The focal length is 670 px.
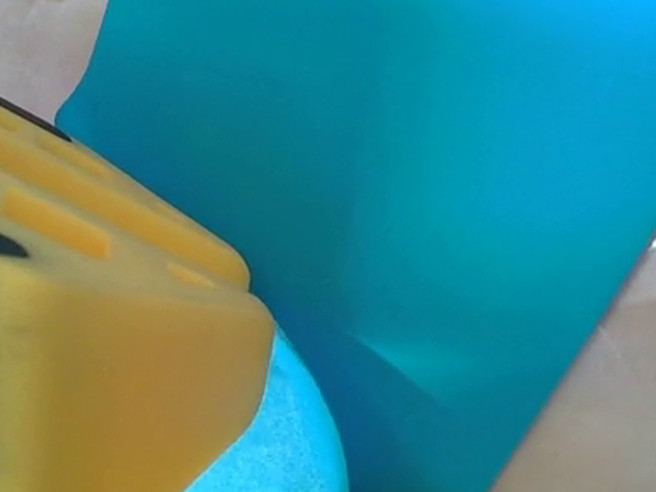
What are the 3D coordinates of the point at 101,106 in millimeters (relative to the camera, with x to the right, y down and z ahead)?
(-39, -24, 117)

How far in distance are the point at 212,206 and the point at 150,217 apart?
24mm

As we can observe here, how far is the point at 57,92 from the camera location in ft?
0.414

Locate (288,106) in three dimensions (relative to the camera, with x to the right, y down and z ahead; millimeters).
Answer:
(-6, -20, 97)

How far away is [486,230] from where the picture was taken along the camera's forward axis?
3.23 inches

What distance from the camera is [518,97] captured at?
3.17 inches

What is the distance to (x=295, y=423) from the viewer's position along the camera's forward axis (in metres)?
0.095

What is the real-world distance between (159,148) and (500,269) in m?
0.059

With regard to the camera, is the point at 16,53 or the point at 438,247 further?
the point at 16,53

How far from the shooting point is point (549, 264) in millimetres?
78

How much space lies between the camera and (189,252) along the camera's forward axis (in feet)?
0.277

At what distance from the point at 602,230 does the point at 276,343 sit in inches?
1.82

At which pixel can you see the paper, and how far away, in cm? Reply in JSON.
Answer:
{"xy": [484, 126], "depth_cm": 8.3}

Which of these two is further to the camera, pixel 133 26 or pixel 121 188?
pixel 133 26

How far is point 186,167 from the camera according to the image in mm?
108

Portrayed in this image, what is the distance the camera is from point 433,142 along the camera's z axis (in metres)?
0.085

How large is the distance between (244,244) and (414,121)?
0.106 ft

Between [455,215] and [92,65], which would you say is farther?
[92,65]
